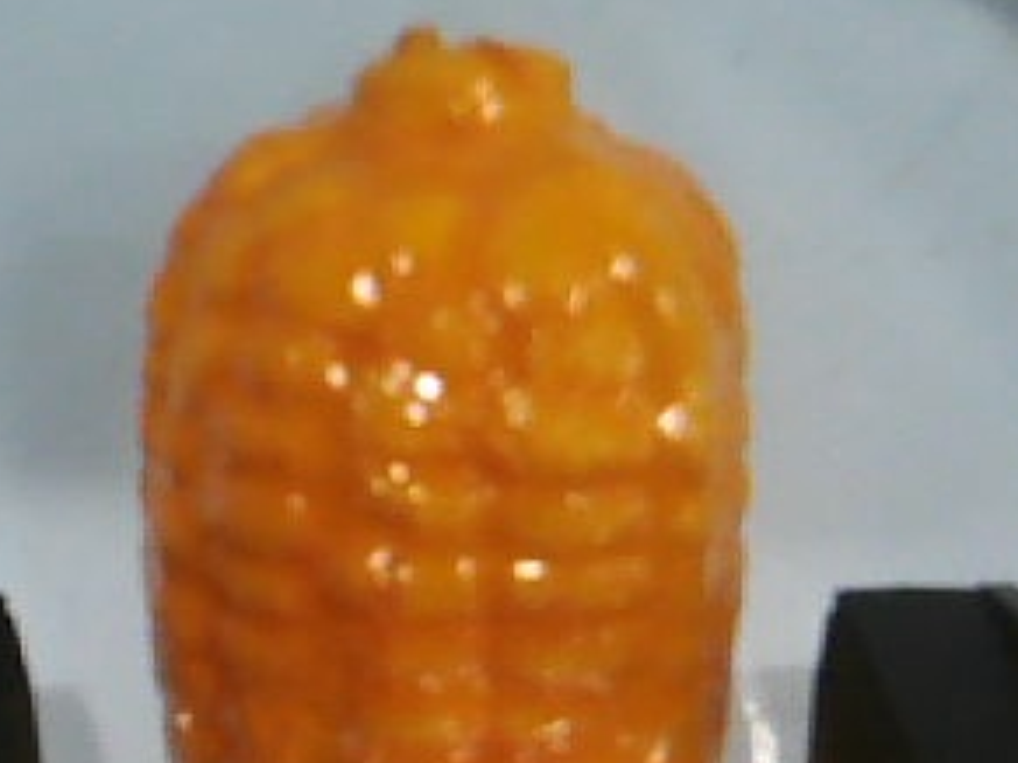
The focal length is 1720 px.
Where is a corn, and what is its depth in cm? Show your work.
Pixel: (449, 425)
Edges: (155, 586), (739, 586)
Size in pixels = 739 − 155 = 584 px
Real size ≈ 4.0 cm
Distance = focal length × real size ÷ size in pixels = 1720 × 4.0 ÷ 584 = 11.8 cm
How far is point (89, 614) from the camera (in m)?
0.155
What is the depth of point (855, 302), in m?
0.146
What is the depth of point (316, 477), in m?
0.109
